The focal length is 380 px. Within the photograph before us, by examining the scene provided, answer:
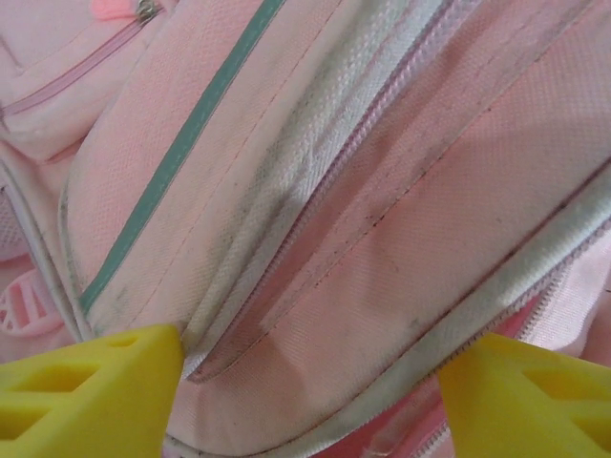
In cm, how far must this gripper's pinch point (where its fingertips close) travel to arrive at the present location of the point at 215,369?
3.1

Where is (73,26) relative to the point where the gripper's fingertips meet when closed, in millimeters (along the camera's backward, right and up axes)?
(-116, -132, 144)

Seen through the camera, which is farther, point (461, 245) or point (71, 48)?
point (71, 48)

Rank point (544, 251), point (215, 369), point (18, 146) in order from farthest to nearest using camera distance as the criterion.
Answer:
1. point (18, 146)
2. point (215, 369)
3. point (544, 251)

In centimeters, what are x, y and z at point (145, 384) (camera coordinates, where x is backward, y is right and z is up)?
(-7.7, -3.3, -3.3)

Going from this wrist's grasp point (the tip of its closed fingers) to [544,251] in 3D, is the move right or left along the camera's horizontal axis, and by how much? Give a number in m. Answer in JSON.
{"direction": "right", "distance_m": 0.038}

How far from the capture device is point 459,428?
0.268 ft

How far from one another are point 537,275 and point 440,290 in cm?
1.6

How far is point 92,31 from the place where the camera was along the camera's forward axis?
207mm

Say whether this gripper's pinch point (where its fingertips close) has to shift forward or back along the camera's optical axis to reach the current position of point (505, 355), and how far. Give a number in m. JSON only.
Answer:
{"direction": "back", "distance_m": 0.022}

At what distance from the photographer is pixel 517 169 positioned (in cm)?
6.6

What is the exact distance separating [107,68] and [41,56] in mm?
48

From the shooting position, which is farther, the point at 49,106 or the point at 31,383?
the point at 49,106

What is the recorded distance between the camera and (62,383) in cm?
7.2

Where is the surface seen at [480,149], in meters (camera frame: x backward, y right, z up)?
(-0.070, 0.033, 0.015)

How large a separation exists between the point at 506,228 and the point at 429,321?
22mm

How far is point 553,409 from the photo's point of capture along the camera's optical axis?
0.188 ft

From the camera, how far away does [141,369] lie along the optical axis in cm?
7.6

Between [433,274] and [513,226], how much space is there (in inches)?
0.64

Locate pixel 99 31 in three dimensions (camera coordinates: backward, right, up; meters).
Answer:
(-0.206, -0.114, 0.109)

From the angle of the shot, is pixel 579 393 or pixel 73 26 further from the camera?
pixel 73 26

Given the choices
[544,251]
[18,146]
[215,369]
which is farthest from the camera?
[18,146]

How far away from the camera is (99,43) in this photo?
203 millimetres

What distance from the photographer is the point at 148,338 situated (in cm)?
8.1

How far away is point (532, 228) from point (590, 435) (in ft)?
0.107

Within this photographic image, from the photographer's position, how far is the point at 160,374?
85 mm
